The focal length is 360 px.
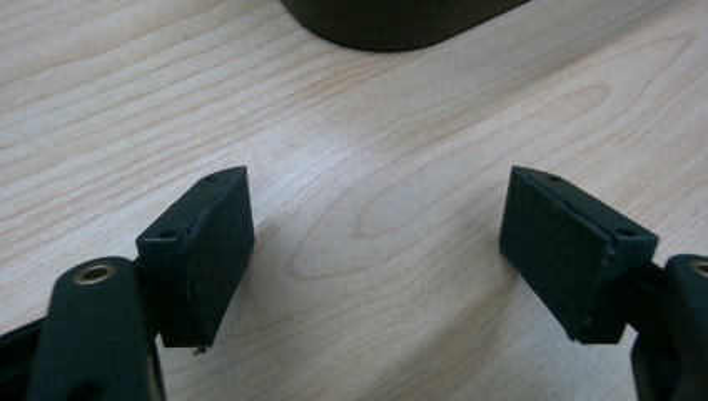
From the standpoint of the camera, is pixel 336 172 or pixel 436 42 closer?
pixel 336 172

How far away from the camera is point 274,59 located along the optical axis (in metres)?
0.132

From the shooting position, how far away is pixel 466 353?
90 millimetres

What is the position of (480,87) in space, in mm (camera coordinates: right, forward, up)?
(44, 127, 40)

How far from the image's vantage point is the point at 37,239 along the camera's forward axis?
0.102m

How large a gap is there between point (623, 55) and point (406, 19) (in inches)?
3.37

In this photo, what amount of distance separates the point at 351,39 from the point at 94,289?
0.361ft

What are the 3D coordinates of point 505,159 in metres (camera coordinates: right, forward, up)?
(0.048, 0.115, 0.013)

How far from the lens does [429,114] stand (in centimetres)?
12.2

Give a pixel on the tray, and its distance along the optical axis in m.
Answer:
(401, 20), 0.120 m

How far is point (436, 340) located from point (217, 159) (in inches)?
3.26

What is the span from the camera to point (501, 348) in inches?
3.58

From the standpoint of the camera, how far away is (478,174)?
112 mm

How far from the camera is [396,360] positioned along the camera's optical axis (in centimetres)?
9.0

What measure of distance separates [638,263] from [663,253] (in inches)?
2.28

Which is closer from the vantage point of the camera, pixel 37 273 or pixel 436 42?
pixel 37 273

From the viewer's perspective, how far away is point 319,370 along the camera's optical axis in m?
0.089

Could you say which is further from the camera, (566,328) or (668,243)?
(668,243)
